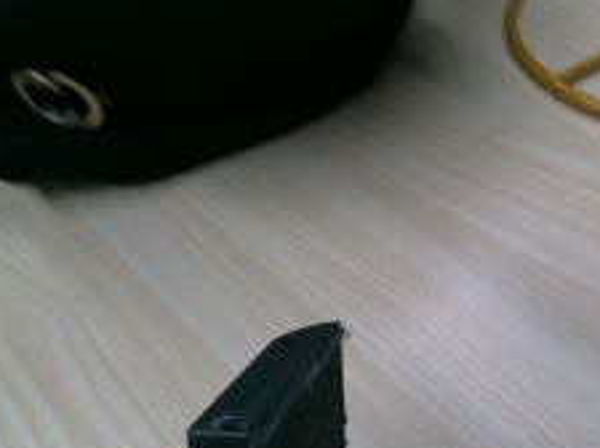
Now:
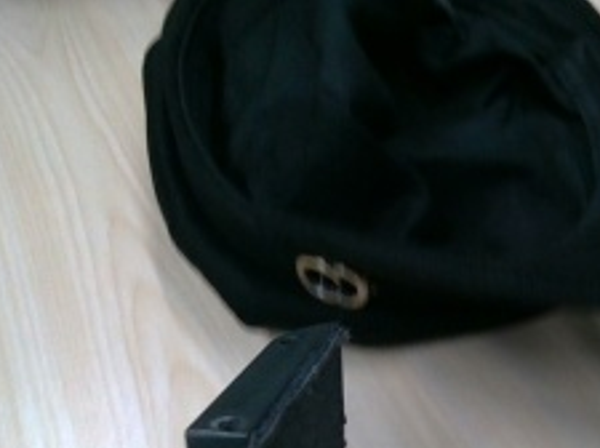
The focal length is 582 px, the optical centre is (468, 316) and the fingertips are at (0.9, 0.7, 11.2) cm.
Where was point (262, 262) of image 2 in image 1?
out of view
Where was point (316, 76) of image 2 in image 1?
out of view
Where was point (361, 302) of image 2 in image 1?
[99, 117]
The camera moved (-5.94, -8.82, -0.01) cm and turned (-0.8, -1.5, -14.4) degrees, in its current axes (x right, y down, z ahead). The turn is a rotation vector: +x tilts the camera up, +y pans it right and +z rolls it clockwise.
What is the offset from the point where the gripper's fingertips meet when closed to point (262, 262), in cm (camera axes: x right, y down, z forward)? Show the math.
Same point in image 1: out of view, so can't triangulate
Depth ≈ 18.3 cm
Right of the camera = (x − centre x) × depth ÷ focal length = (262 − 468) × 18.3 ÷ 582 = -6.5 cm
Down from the camera = (y − centre y) × depth ÷ focal length = (262 − 316) × 18.3 ÷ 582 = -1.7 cm
From the fingertips = (right, down, depth) − fingertips = (-6.5, -1.7, 18.3) − (0.9, 0.7, 11.2) = (-7.4, -2.4, 7.1) cm
Between the fingers? no
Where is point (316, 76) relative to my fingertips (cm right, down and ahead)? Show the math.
Same point in image 1: out of view, so can't triangulate
Depth ≈ 21.1 cm
Right of the camera = (x − centre x) × depth ÷ focal length = (316 − 468) × 21.1 ÷ 582 = -5.5 cm
Down from the camera = (y − centre y) × depth ÷ focal length = (76 − 316) × 21.1 ÷ 582 = -8.7 cm
From the fingertips = (right, down, depth) − fingertips = (-5.5, -8.7, 21.1) − (0.9, 0.7, 11.2) = (-6.4, -9.4, 9.9) cm
Between the fingers? no
